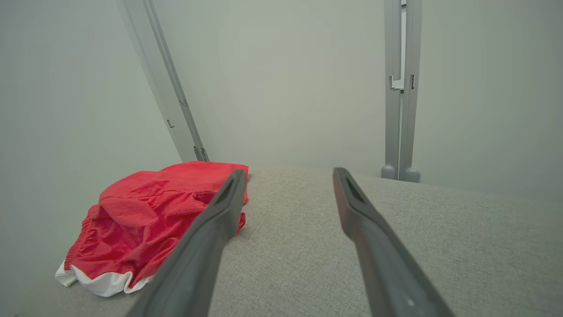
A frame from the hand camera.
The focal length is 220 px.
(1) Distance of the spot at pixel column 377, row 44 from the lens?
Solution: 55.4 centimeters
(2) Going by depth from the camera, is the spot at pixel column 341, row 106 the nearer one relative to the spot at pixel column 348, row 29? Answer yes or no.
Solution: no
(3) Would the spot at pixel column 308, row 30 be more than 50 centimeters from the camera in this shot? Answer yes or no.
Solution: yes
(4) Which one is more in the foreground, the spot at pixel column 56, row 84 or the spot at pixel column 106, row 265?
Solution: the spot at pixel column 106, row 265
